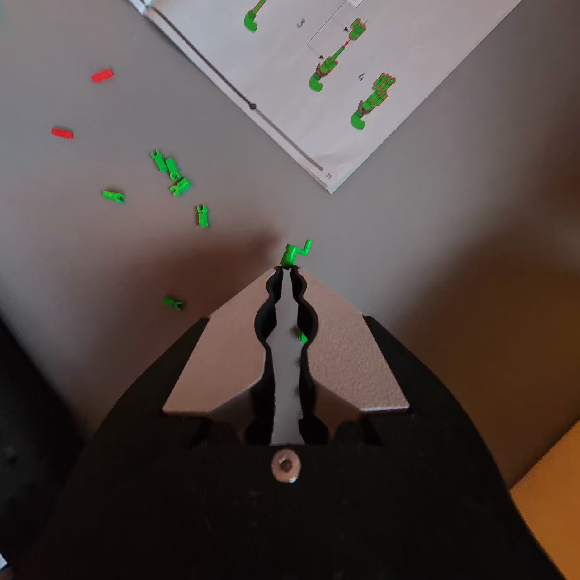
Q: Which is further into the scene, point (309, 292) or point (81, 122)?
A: point (81, 122)
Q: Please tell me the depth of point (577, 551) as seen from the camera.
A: 4.3 in
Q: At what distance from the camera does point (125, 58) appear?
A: 7.3 in
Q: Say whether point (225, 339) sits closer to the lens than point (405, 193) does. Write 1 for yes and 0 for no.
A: 1
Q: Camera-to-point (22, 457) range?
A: 6.8 in
